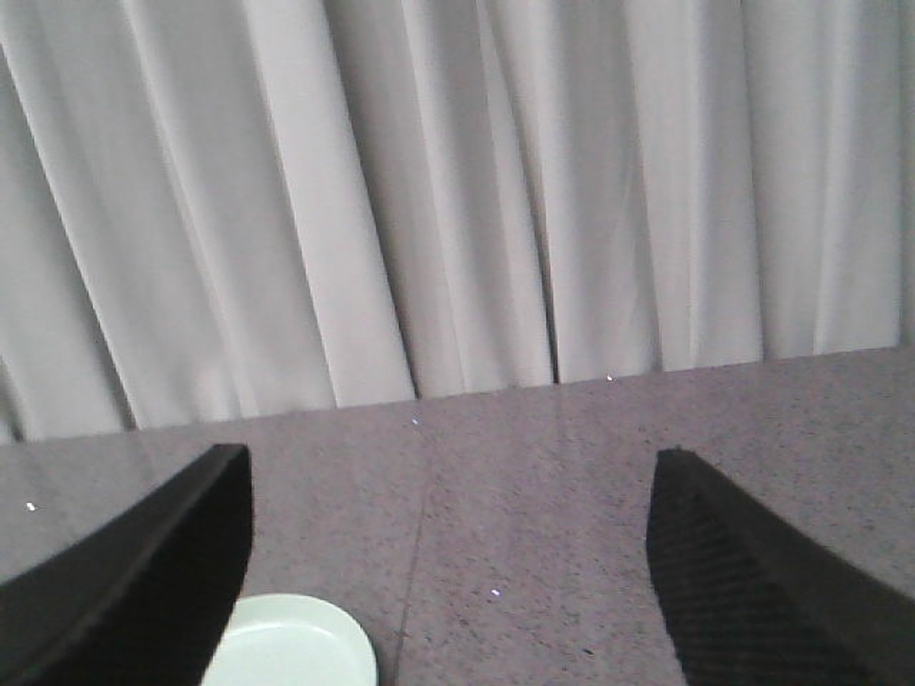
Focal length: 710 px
<question>Should the TCP slide left or right to align with the plate?</question>
<answer>left</answer>
<question>Forward distance along the gripper's axis, fingertips to the plate?</question>
<answer>28.0 centimetres</answer>
<question>Find how much the plate is above or below the end effector axis, per the wrist camera.</question>
<answer>down 31.4 centimetres</answer>
